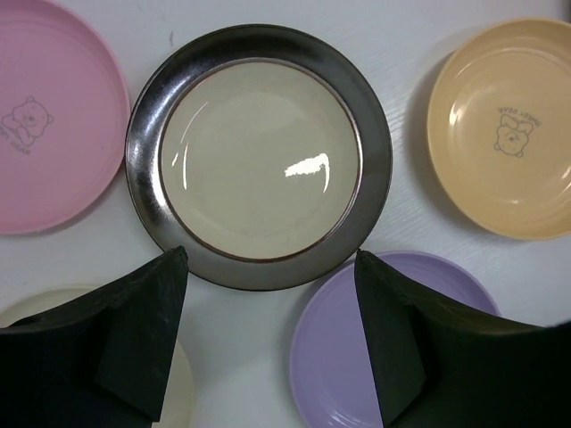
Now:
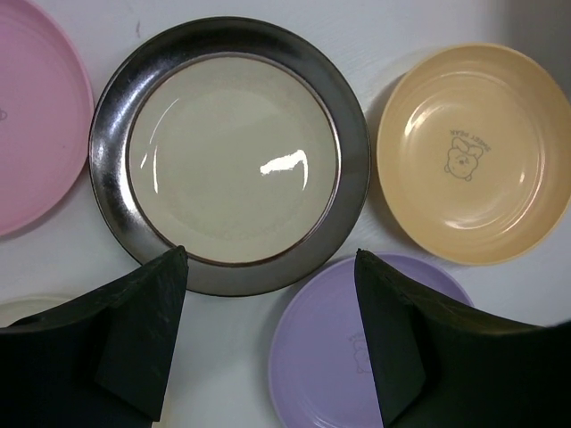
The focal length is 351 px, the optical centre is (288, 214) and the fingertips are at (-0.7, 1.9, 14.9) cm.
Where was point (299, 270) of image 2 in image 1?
[321, 266]
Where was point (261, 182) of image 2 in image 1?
[285, 183]
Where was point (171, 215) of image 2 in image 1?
[199, 212]
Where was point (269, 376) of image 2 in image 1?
[291, 371]
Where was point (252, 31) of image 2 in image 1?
[276, 37]
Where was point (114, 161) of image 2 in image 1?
[148, 161]
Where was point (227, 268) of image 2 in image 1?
[251, 264]
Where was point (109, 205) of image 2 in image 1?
[142, 201]
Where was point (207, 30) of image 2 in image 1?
[234, 38]
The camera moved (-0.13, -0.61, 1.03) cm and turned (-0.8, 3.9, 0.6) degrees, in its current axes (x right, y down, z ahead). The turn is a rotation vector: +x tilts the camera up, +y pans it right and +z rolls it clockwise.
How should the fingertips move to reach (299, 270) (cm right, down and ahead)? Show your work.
Match in image 1: (321, 266)
Lens distortion: small
With the camera's turn undone = (321, 266) rotated by (0.8, -3.9, -0.6) degrees = (297, 261)
Disparity in y = 261 − 270 = -9 px, too small to triangulate
Depth by eye ≈ 29.2 cm
Right of the camera = (x − centre x) × depth / focal length = (299 − 288) × 29.2 / 351 = 0.9 cm
Down from the camera = (y − centre y) × depth / focal length = (270 − 214) × 29.2 / 351 = 4.7 cm
From the fingertips = (right, down, depth) − fingertips = (0.9, 4.7, 29.2) − (-0.7, 1.9, 14.9) = (1.6, 2.8, 14.3) cm
Between the fingers? no
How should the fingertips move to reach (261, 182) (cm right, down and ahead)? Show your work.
Match in image 1: (285, 183)
Lens distortion: small
With the camera's turn undone = (285, 183) rotated by (0.8, -3.9, -0.6) degrees = (261, 178)
Disparity in y = 178 − 182 = -4 px, too small to triangulate
Depth by eye ≈ 30.9 cm
Right of the camera = (x − centre x) × depth / focal length = (261 − 288) × 30.9 / 351 = -2.4 cm
Down from the camera = (y − centre y) × depth / focal length = (182 − 214) × 30.9 / 351 = -2.8 cm
From the fingertips = (right, down, depth) − fingertips = (-2.4, -2.8, 30.9) − (-0.7, 1.9, 14.9) = (-1.7, -4.7, 16.0) cm
Between the fingers? no
